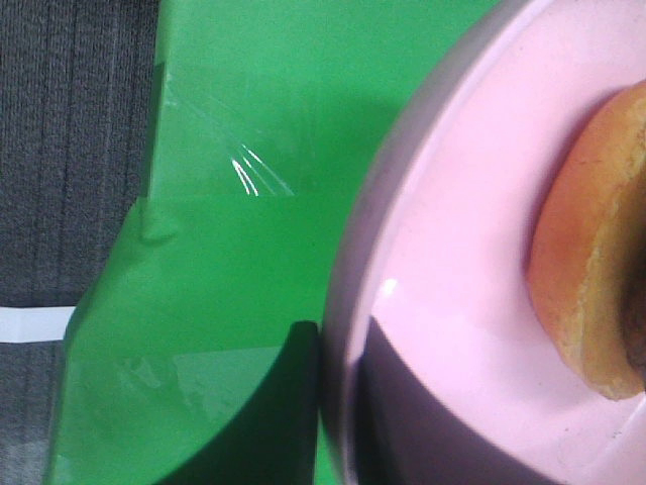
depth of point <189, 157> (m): 0.230
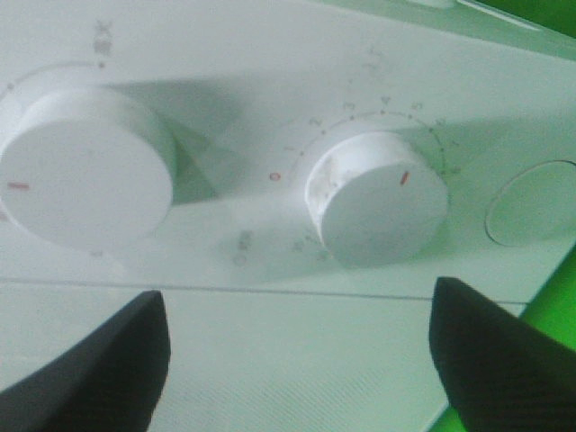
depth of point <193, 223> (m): 0.135
